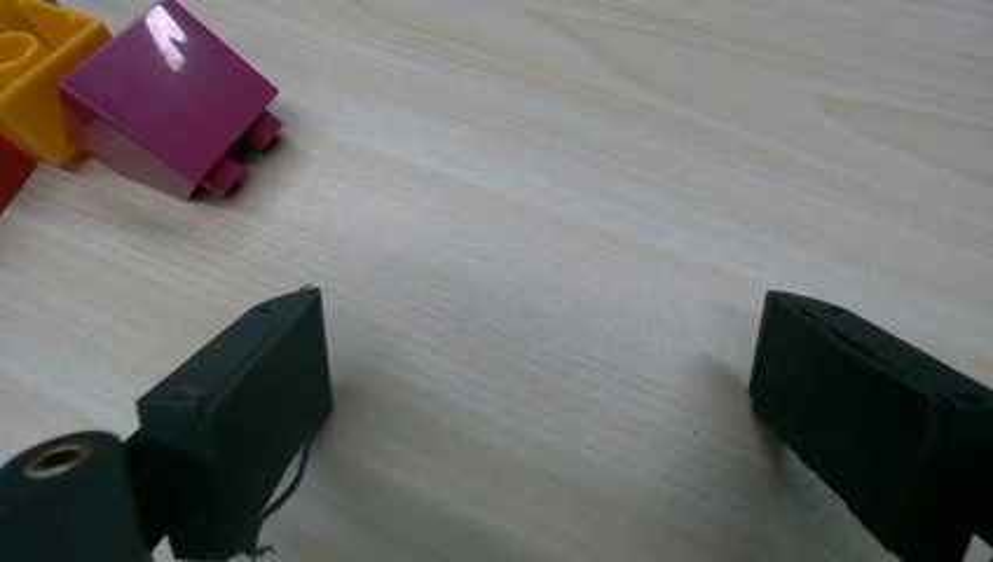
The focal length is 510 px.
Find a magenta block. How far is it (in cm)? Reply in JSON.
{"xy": [167, 99], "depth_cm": 10.9}
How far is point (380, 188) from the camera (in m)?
0.13
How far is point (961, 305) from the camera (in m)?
0.11
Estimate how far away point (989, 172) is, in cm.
13.0
